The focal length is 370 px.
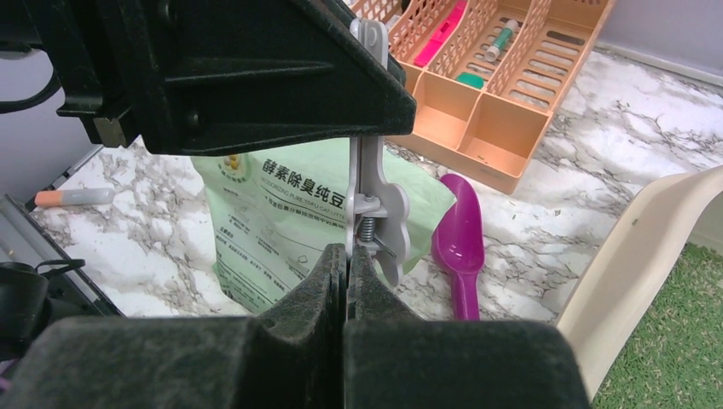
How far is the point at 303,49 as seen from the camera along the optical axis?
0.11m

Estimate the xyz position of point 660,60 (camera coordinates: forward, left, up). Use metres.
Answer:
(0.539, -0.437, 0.215)

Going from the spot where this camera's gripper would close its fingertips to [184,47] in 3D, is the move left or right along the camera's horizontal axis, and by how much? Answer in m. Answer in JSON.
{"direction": "left", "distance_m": 0.047}

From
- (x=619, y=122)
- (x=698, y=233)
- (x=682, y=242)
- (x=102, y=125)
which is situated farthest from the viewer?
(x=619, y=122)

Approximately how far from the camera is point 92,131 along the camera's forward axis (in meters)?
0.10

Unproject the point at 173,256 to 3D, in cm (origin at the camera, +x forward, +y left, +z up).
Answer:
(50.2, 25.9, -6.7)

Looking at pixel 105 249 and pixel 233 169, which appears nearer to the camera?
pixel 233 169

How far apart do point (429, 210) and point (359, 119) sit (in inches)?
5.66

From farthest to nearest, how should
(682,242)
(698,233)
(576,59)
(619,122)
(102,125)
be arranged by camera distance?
(576,59), (619,122), (698,233), (682,242), (102,125)

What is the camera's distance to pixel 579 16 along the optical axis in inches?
21.98

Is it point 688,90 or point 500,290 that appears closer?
point 500,290

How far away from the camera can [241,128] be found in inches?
4.81

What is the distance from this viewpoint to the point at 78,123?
0.62 meters

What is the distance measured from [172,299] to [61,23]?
451mm

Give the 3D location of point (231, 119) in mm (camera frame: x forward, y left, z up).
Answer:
(122, 44, 29)

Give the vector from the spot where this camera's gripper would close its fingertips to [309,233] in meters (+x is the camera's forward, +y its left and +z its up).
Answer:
(0.157, 0.040, -0.004)

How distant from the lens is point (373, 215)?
0.489 ft

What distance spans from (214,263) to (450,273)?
0.995 feet

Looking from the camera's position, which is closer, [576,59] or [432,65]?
[432,65]

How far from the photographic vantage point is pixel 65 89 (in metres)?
0.10

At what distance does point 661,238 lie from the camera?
28.7 cm

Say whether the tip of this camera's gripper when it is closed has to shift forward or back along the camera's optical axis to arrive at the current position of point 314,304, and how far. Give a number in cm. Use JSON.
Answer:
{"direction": "back", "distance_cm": 6.3}

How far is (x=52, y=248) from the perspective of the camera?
534mm

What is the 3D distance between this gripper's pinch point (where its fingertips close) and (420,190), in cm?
12.6

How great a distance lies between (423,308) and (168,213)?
0.38 m

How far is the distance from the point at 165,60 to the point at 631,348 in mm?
457

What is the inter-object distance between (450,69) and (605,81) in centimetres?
22.6
